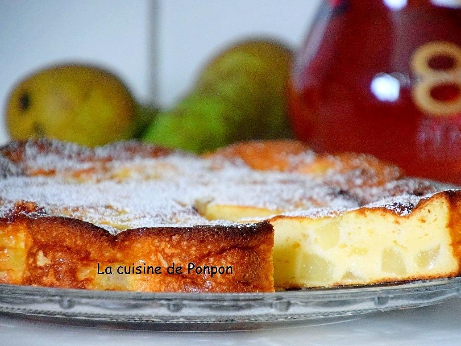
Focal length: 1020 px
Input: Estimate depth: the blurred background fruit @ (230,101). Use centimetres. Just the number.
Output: 60.3
